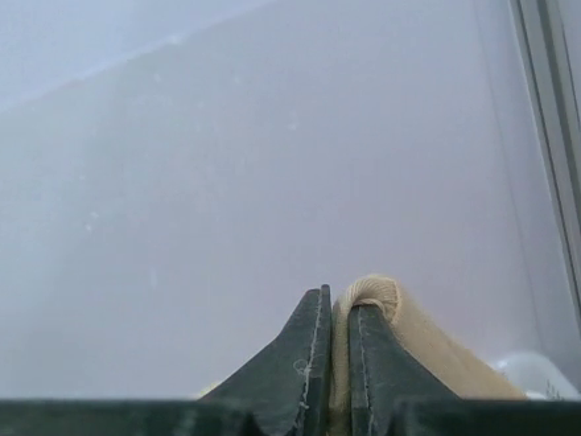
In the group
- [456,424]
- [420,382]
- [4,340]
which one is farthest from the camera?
[4,340]

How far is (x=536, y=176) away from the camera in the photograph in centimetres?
58.5

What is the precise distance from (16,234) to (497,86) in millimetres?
476

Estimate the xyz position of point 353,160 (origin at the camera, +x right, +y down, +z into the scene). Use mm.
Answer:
(63, -56, 560)

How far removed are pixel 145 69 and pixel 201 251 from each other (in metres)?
0.178

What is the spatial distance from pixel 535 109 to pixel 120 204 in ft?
1.354

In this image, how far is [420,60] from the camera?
53.0 cm

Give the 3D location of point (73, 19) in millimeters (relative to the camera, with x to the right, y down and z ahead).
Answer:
(-175, -162, 494)

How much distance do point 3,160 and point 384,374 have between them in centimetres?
52.0

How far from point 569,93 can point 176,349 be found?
1.548 feet

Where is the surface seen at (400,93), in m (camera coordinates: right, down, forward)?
(0.106, -0.118, 0.540)

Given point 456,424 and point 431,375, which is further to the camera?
point 431,375

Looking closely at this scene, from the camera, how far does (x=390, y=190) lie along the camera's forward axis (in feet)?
1.888

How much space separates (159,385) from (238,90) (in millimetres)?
328

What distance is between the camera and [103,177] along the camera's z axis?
0.544 m

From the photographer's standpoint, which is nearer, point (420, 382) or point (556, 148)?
point (420, 382)

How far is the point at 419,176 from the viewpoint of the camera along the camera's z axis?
57.3cm

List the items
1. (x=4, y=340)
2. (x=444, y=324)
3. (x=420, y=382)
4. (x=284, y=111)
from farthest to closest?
(x=444, y=324) → (x=4, y=340) → (x=284, y=111) → (x=420, y=382)

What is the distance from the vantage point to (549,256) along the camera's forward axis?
62.4 cm

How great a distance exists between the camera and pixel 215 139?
540 mm

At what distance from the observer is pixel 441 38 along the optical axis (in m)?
0.525

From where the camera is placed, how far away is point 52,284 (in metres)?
0.577

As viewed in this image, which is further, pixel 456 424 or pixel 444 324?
pixel 444 324
